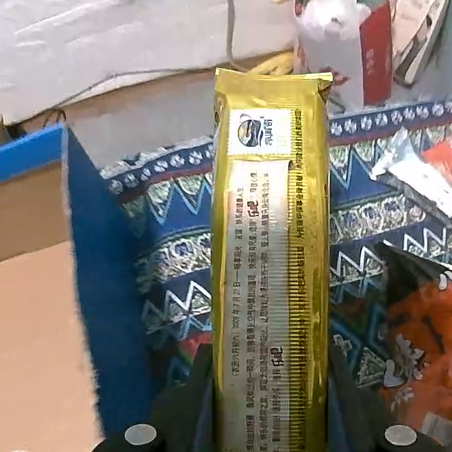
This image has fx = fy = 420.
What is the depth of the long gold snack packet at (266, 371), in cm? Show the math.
Real size ≈ 3.0 cm
Endpoints: (213, 371), (329, 371)
Size in pixels = 329 − 213 = 116 px
Distance = focal length × real size ÷ size in pixels = 420 × 3.0 ÷ 116 = 10.9 cm
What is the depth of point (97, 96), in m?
0.864
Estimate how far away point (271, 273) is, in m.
0.110
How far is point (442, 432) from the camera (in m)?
0.167
